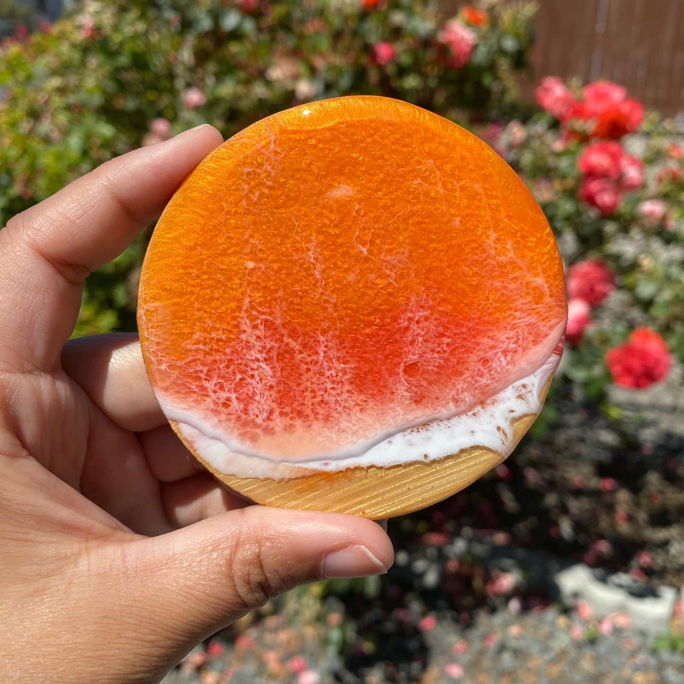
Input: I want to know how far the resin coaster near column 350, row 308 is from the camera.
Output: about 0.187 m
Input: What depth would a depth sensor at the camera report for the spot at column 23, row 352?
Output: about 0.197 m
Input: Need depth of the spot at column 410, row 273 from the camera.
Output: about 0.187 m
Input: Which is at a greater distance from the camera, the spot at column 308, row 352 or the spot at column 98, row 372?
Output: the spot at column 98, row 372
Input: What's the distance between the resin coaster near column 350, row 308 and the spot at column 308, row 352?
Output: about 0.014 m
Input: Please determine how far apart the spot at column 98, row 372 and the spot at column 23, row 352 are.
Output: about 0.034 m
